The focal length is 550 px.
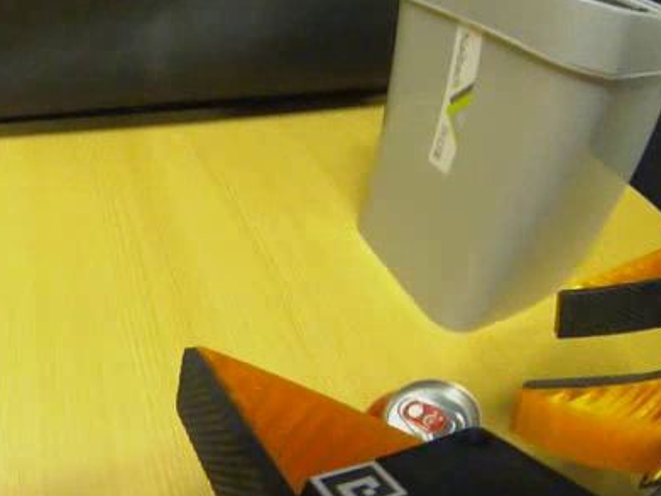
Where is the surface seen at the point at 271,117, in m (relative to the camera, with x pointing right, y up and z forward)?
(-0.066, 0.170, 0.618)

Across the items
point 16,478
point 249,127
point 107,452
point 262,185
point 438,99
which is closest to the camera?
point 16,478

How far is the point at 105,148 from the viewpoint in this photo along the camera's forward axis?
1.633 feet

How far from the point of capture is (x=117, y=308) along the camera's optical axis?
35.2cm

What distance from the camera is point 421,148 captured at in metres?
0.394

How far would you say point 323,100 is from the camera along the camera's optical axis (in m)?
0.676

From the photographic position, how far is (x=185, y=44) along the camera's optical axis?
0.506 meters

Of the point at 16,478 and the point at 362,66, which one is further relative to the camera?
the point at 362,66

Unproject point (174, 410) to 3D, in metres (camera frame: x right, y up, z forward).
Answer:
(-0.082, -0.112, 0.309)

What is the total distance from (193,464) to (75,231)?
23.7cm

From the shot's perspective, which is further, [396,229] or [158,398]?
[396,229]

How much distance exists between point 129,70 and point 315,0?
0.743 ft

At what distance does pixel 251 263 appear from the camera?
42.3 centimetres

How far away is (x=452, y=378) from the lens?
0.380 meters

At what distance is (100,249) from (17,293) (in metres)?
0.079

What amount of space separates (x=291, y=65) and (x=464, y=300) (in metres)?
0.368

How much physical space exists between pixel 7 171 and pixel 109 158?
0.335ft

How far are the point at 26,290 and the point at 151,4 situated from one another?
0.333 m

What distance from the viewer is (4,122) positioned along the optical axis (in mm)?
484

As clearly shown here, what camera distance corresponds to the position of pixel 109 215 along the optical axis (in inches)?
16.65

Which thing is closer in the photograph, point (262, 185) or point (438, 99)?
point (438, 99)

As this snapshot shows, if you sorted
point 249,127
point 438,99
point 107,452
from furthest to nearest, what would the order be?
1. point 249,127
2. point 438,99
3. point 107,452

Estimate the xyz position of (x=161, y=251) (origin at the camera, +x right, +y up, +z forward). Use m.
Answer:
(-0.131, -0.003, 0.407)
